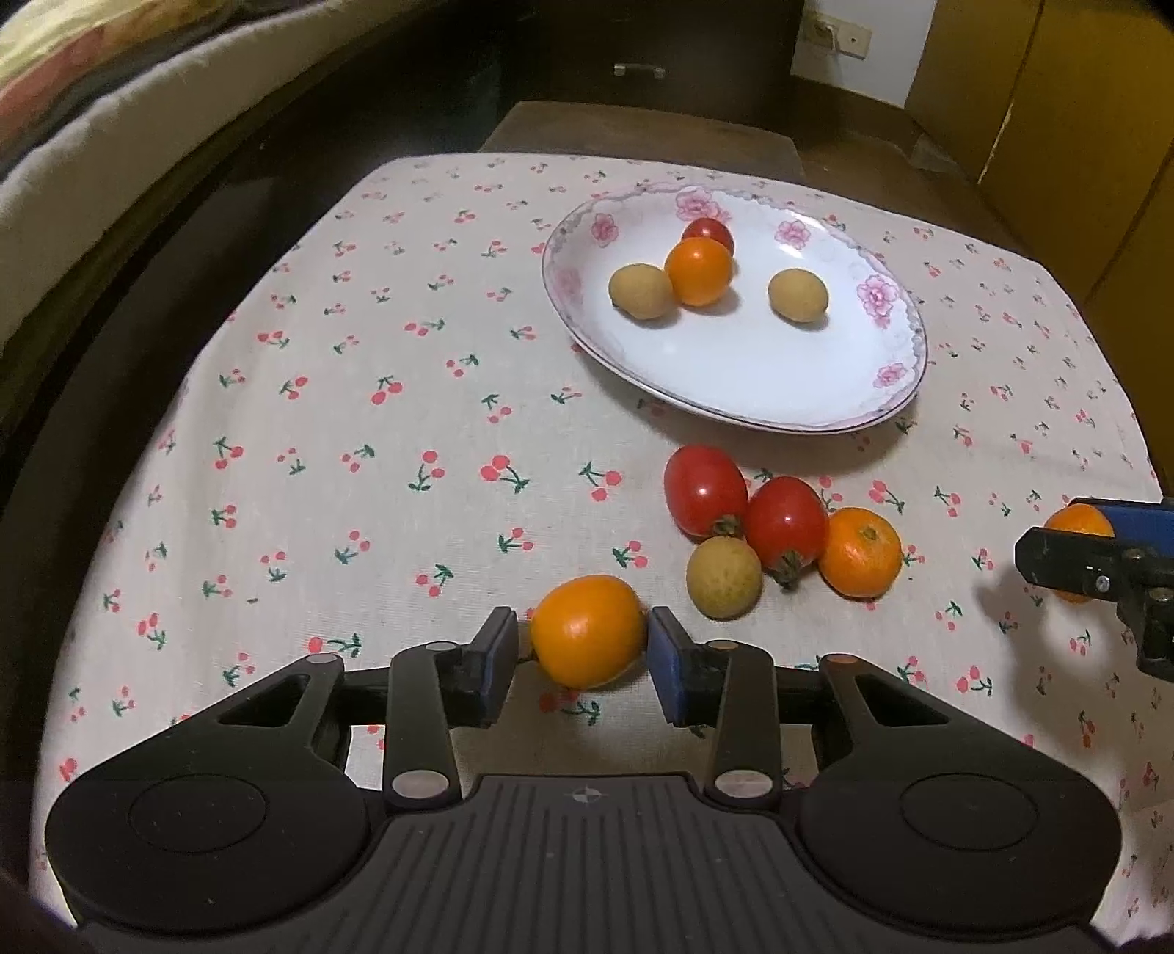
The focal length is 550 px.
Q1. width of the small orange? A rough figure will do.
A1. Roughly 0.03 m.

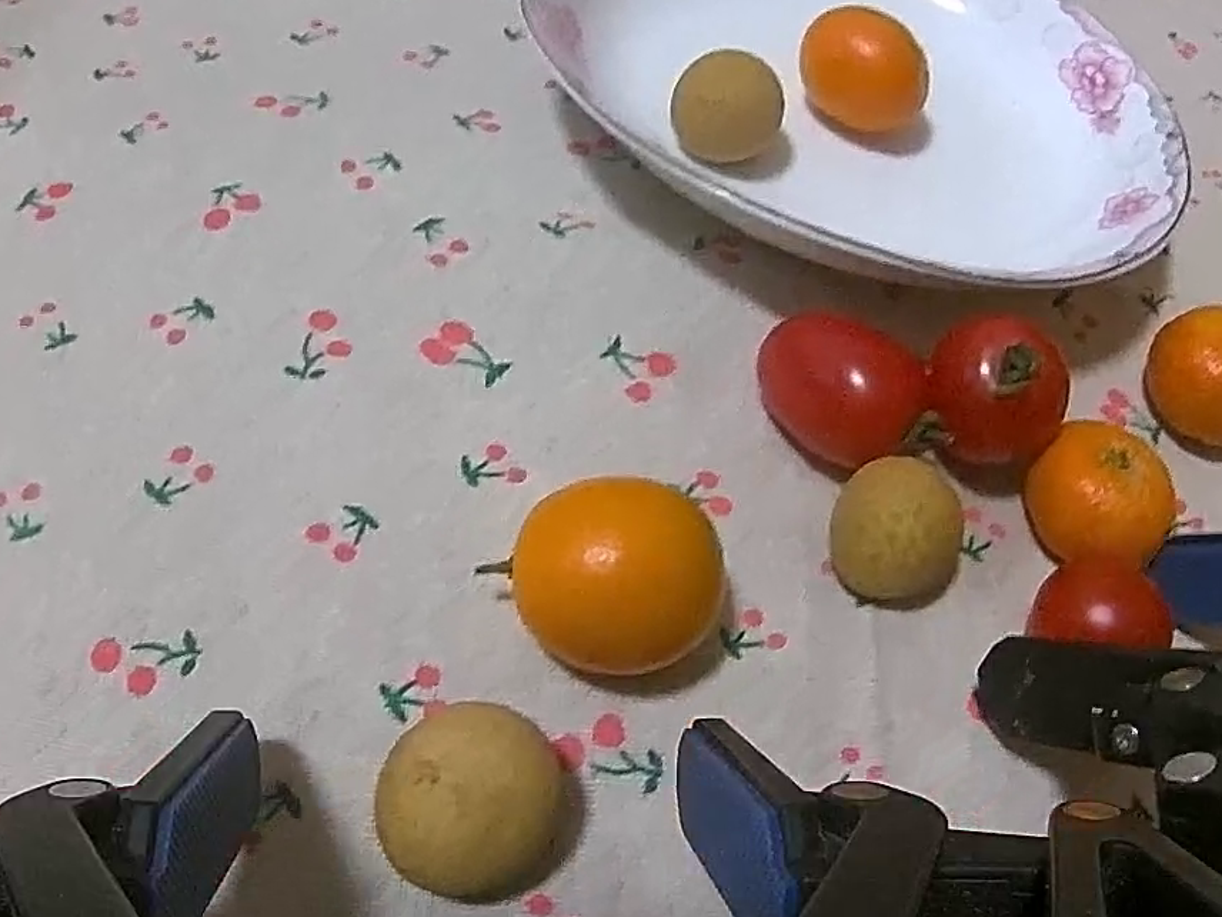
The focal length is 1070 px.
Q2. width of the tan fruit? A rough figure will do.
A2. Roughly 0.03 m.

